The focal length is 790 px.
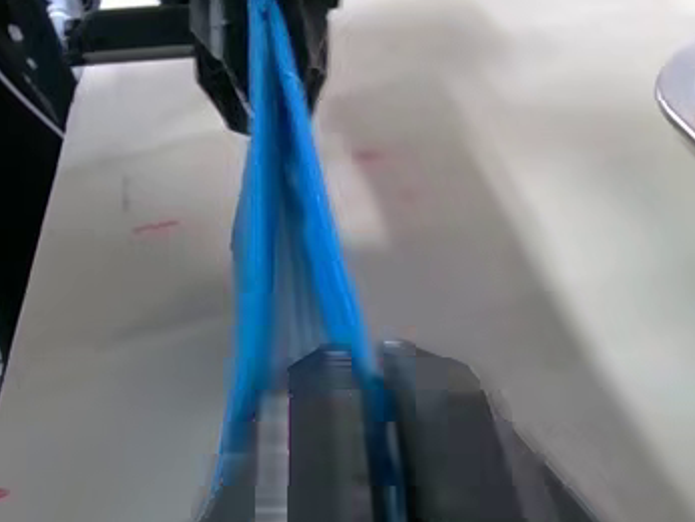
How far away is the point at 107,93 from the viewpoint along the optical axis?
36.5 cm

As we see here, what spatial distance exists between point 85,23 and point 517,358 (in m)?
0.169

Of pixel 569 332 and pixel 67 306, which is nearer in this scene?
pixel 569 332

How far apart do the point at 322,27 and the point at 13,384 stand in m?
0.136

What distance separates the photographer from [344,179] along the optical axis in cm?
26.8

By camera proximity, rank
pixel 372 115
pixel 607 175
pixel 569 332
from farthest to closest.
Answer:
pixel 372 115 > pixel 607 175 > pixel 569 332

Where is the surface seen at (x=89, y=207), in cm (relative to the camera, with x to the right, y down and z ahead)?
(-9.8, -2.0, 29.0)

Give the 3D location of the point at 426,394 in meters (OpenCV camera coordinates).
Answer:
(0.008, 0.013, 0.077)

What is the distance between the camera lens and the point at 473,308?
0.681ft

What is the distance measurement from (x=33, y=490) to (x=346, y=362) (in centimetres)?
13.7

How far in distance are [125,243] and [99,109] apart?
11.1cm

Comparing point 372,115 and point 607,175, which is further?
point 372,115

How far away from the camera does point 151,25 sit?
0.820ft

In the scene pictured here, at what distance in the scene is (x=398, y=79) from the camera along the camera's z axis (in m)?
0.317

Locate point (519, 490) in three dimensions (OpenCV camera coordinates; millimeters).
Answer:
(14, 19, 66)

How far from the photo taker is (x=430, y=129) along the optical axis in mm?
282

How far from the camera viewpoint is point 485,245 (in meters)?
0.227

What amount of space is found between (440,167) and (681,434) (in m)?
0.122

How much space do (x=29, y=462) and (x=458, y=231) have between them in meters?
0.136

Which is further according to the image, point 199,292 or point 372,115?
point 372,115

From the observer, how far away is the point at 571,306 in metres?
0.203

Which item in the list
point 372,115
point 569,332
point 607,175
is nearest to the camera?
point 569,332

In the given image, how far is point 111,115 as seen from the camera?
1.131 ft
